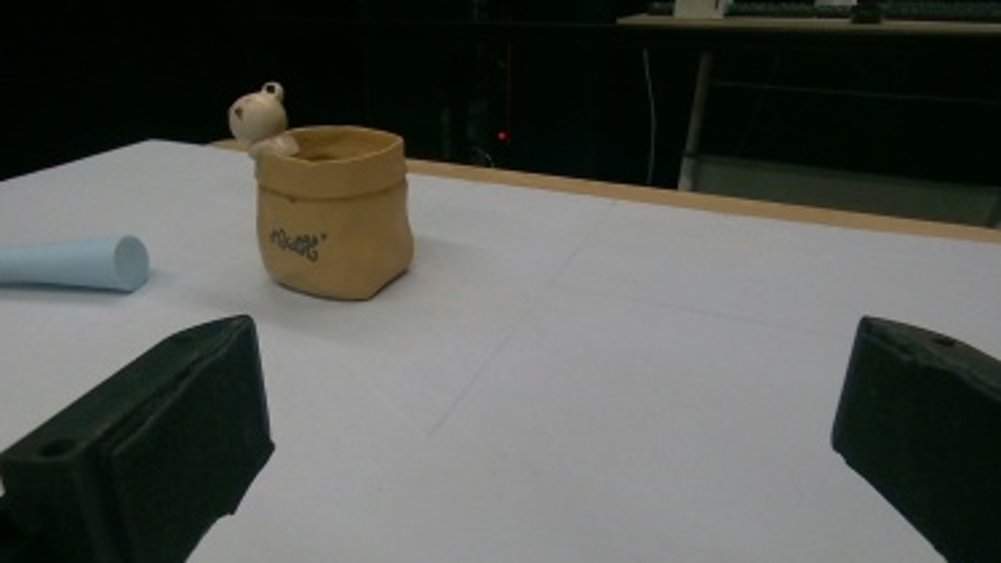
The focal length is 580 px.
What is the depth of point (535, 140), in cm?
178.0
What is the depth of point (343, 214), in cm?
28.6
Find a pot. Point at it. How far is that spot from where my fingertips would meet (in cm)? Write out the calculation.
Where the fingertips would meet: at (546, 353), depth ≈ 11.2 cm
Pot: at (332, 212), depth ≈ 28.3 cm
Forward = object depth - fingertip depth = 28.3 - 11.2 = 17.1 cm
Right of the fingertips ≈ -9.1 cm
Down from the fingertips ≈ -5.9 cm
Straight-line distance = √(forward² + right² + down²) = √(17.1² + (-9.1)² + (-5.9)²) = 20.2 cm
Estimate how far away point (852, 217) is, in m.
0.458
